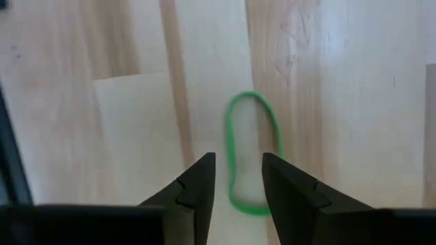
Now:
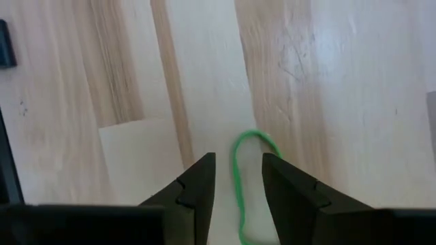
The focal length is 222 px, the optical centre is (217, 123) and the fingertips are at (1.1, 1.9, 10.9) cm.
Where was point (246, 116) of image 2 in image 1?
[243, 76]
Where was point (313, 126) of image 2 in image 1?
[309, 93]
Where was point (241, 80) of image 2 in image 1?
[241, 40]
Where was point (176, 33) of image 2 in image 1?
out of view
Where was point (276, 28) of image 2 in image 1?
out of view
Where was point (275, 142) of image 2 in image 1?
[271, 104]
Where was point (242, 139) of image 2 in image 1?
[238, 99]
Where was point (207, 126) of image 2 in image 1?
[204, 85]
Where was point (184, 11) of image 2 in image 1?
out of view
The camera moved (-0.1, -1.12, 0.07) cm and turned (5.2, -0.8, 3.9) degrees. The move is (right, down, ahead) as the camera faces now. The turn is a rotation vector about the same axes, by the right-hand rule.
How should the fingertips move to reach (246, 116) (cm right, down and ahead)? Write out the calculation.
Match in image 1: (243, 76)
Lens distortion: small
With the camera's turn undone = (243, 76) rotated by (-5.2, 0.8, -3.9) degrees = (243, 95)
Parallax in y = 95 - 116 = -21 px
Pixels from centre = 95 - 123 = -28 px
Depth = (focal length * move down - pixels from centre * move ahead) / parallax = (222 * (-1.12) - (-28) * 0.07) / (-21) = (-248.64 - (-1.96)) / (-21) = -246.68 / (-21) = 11.7 cm
Right of the camera = (x - centre x) * depth / focal length = (246 - 217) * 11.7 / 222 = 1.5 cm
Down from the camera = (y - centre y) * depth / focal length = (116 - 123) * 11.7 / 222 = -0.4 cm
From the fingertips = (right, down, depth) - fingertips = (1.5, -0.4, 11.7) - (1.1, 1.9, 10.9) = (0.4, -2.3, 0.8) cm
Between the fingers? no
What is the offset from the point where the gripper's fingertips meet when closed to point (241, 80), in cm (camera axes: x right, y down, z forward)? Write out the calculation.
Match in image 1: (241, 40)
Lens distortion: small
With the camera's turn undone = (241, 40) rotated by (-5.2, 0.8, -3.9) degrees = (239, 61)
Parallax in y = 61 - 80 = -19 px
Pixels from centre = 61 - 123 = -62 px
Depth = (focal length * move down - pixels from centre * move ahead) / parallax = (222 * (-1.12) - (-62) * 0.07) / (-19) = (-248.64 - (-4.34)) / (-19) = -244.3 / (-19) = 12.9 cm
Right of the camera = (x - centre x) * depth / focal length = (241 - 217) * 12.9 / 222 = 1.4 cm
Down from the camera = (y - centre y) * depth / focal length = (80 - 123) * 12.9 / 222 = -2.5 cm
From the fingertips = (right, down, depth) - fingertips = (1.4, -2.5, 12.9) - (1.1, 1.9, 10.9) = (0.3, -4.4, 2.0) cm
Between the fingers? no
